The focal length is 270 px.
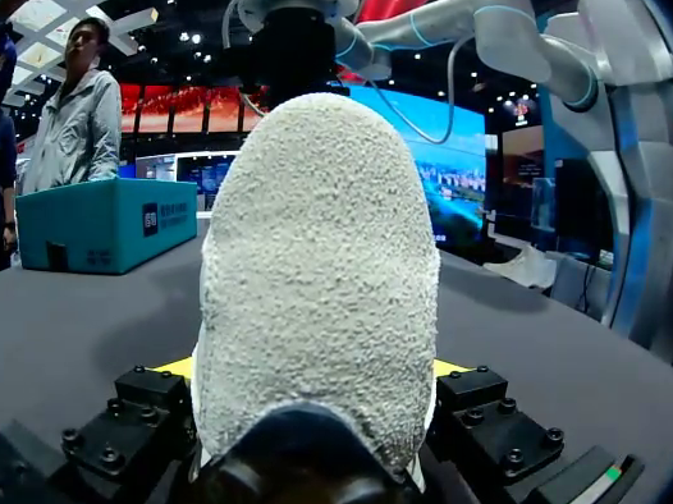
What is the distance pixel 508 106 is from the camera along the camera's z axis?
4.051 meters

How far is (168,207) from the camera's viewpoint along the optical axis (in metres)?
0.454

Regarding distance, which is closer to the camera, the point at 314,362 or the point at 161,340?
the point at 314,362

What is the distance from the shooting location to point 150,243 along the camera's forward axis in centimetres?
38.5

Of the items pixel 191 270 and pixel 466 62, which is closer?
pixel 191 270

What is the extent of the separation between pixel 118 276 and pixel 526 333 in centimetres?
50.1

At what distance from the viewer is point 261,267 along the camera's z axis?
52 millimetres

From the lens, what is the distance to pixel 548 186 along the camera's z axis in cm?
167.4

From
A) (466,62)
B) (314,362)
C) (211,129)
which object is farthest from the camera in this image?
(211,129)

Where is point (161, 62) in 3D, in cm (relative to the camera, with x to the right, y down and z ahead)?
(-342.3, -387.7, 356.5)

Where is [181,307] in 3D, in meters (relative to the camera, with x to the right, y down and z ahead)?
(-0.152, 0.054, 0.231)

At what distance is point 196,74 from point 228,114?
128.4cm

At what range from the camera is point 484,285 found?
0.353 m

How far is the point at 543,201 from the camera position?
175.0cm

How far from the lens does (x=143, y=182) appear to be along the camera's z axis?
349mm

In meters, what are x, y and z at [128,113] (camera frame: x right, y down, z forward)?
(-4.396, -3.047, 3.950)

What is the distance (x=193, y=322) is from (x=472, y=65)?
18.395ft

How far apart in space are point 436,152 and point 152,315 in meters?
3.144

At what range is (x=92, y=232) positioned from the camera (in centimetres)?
27.4

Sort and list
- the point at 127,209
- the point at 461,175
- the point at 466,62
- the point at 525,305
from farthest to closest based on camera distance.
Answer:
1. the point at 466,62
2. the point at 461,175
3. the point at 127,209
4. the point at 525,305

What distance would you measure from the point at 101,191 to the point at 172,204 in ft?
0.670

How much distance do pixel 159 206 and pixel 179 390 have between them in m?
0.464

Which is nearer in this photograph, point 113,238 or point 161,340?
point 161,340
